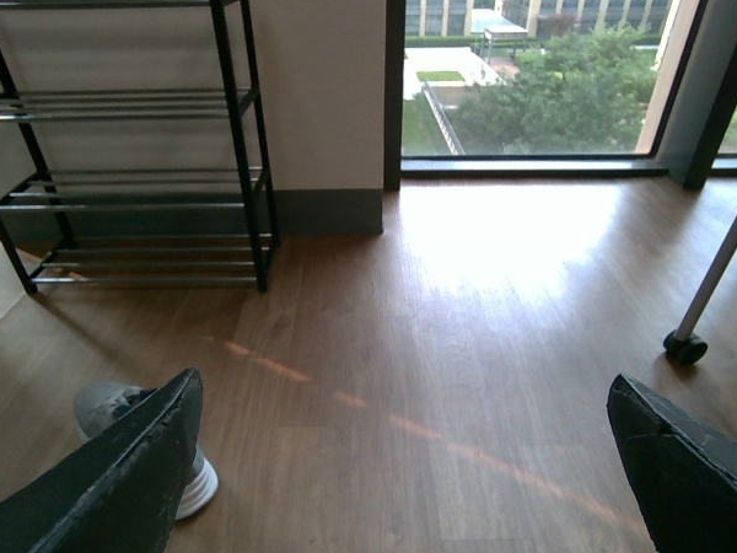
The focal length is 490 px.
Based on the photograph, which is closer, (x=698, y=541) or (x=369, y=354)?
(x=698, y=541)

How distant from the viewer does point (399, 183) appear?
1425 millimetres

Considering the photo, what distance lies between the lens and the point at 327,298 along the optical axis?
3.231ft

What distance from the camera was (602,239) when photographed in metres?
1.183

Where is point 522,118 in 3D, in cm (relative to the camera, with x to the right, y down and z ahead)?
(45.7, -46.9, 144.9)

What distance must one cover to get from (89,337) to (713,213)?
1522 millimetres

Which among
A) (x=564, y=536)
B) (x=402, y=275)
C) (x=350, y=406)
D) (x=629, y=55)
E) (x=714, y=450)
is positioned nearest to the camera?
(x=714, y=450)

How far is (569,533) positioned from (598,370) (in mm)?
307

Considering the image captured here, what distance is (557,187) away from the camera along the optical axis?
4.668ft

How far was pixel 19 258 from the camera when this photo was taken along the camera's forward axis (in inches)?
40.32

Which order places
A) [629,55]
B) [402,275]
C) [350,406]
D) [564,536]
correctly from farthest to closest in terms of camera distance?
[629,55] > [402,275] > [350,406] > [564,536]

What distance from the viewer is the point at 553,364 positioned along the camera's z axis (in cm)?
82.0

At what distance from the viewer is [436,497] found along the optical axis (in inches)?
24.67

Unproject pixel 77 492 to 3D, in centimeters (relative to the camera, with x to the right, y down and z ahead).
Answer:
(-3.9, 2.9, 6.4)

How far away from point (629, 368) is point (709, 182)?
982 mm

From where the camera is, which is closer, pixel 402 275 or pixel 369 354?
pixel 369 354

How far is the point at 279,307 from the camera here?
957 millimetres

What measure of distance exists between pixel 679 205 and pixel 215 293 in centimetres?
124.3

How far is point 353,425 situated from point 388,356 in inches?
6.15

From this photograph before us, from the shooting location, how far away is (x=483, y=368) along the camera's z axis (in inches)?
32.04

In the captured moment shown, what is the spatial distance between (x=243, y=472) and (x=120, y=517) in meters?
0.642

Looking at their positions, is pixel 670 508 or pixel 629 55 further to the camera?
pixel 629 55

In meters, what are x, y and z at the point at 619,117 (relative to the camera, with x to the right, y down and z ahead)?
(0.748, -0.474, 1.449)
